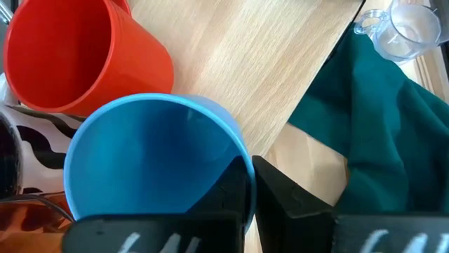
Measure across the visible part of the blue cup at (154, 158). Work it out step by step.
Physical size: about 7.0 cm
Edge pixels: (67, 153), (252, 164)
Size in the image = sqrt((252 - 67)^2 + (164 - 153)^2) = 185 px
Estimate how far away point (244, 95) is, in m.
0.21
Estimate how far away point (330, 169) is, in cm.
32.1
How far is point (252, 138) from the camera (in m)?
0.20
